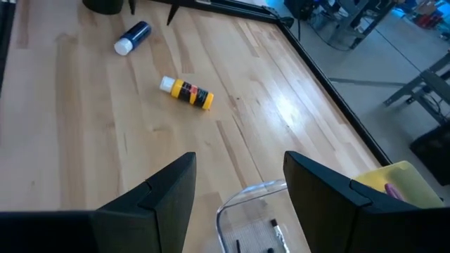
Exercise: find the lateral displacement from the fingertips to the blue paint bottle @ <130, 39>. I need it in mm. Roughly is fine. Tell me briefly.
Roughly 197 millimetres left for the blue paint bottle @ <130, 39>.
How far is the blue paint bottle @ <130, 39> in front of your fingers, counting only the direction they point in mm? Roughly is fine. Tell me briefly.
Roughly 385 millimetres.
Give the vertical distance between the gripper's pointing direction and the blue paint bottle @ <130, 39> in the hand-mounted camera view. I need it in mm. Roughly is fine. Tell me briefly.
54 millimetres up relative to the gripper axis.
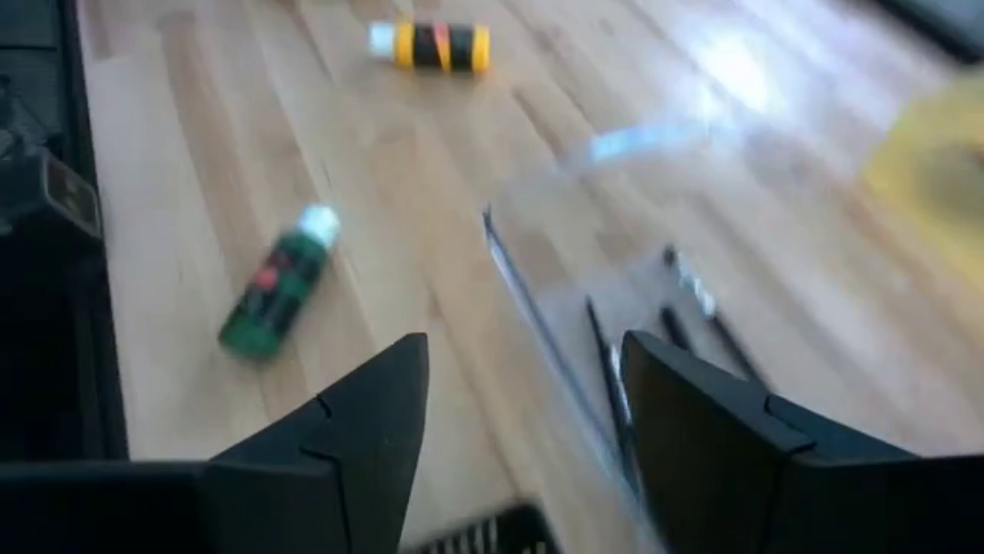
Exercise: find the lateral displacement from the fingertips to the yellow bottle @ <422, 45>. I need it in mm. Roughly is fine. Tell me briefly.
Roughly 68 millimetres left for the yellow bottle @ <422, 45>.
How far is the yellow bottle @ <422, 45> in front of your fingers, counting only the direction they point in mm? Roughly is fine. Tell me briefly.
Roughly 356 millimetres.
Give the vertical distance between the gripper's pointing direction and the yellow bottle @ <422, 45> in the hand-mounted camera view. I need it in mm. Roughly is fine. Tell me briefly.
86 millimetres up relative to the gripper axis.
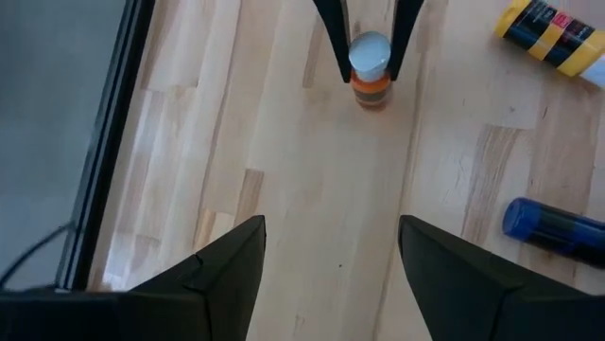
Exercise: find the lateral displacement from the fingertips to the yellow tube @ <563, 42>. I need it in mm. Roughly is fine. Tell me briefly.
Roughly 191 millimetres right for the yellow tube @ <563, 42>.
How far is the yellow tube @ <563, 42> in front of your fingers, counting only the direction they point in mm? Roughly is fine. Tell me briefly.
Roughly 161 millimetres.
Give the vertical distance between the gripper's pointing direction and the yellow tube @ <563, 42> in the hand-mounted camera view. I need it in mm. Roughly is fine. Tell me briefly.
71 millimetres up relative to the gripper axis.
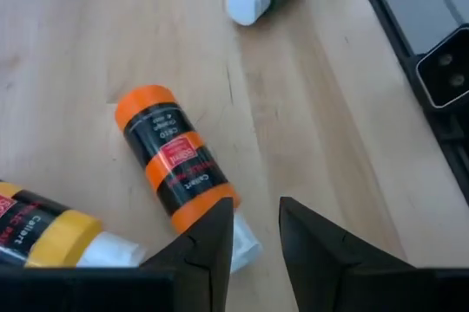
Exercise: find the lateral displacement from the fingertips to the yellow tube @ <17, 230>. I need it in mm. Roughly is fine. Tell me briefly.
Roughly 90 millimetres left for the yellow tube @ <17, 230>.
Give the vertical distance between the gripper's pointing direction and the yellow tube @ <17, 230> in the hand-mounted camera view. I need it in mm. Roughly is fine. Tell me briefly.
5 millimetres down relative to the gripper axis.
